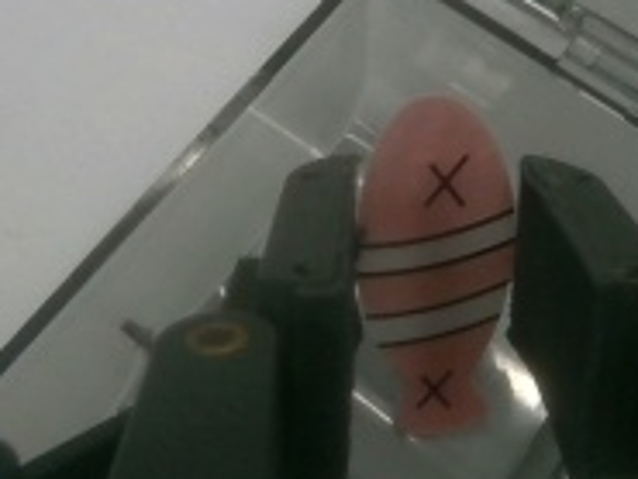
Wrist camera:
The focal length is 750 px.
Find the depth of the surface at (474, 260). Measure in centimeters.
about 9.1 cm
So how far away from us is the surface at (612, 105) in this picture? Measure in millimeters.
about 101 mm
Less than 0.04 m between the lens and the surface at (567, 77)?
no
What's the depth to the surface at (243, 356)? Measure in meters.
about 0.071 m
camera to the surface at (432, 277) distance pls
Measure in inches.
about 3.6 in
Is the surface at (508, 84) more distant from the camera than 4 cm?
yes
